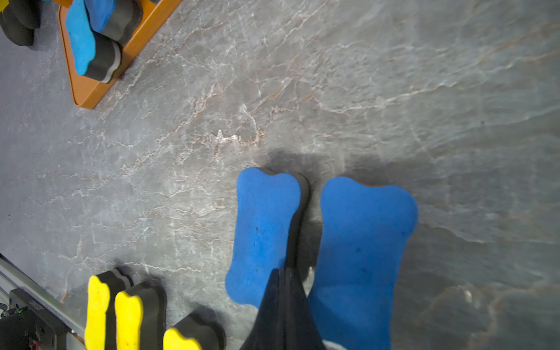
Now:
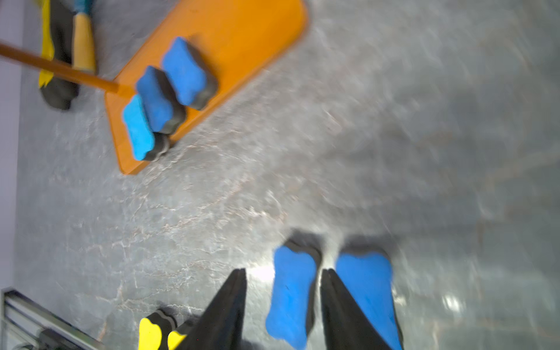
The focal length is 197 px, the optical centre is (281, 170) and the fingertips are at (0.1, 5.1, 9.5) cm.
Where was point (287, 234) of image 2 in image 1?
[264, 162]
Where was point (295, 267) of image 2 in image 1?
[271, 198]
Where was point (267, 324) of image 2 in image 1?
[227, 285]
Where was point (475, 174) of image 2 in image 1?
out of view
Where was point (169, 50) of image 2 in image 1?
out of view
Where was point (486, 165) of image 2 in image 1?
out of view
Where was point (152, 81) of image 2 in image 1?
out of view
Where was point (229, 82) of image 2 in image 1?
out of view
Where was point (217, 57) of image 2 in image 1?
out of view
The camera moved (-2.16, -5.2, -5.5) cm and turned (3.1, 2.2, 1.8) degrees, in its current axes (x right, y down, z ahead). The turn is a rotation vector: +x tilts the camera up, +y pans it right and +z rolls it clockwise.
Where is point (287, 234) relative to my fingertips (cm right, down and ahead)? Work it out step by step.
In image 1: (264, 162)
Lens distortion: small, but non-square pixels can throw off triangulation
Estimated depth ≈ 18.1 cm
Right of the camera ≈ 0.6 cm
Down from the camera ≈ 5.5 cm
From the fingertips = (right, down, depth) - fingertips = (0.6, 5.5, 18.1) - (0.1, 5.1, 9.5) = (0.5, 0.4, 8.6) cm
Between the fingers? no
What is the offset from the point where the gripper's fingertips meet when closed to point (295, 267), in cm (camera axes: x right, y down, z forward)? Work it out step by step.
In image 1: (271, 198)
Lens distortion: small, but non-square pixels can throw off triangulation
Estimated depth ≈ 15.6 cm
Right of the camera ≈ 1.2 cm
Down from the camera ≈ 7.2 cm
From the fingertips = (right, down, depth) - fingertips = (1.2, 7.2, 15.6) - (0.1, 5.1, 9.5) = (1.1, 2.1, 6.1) cm
Between the fingers? no
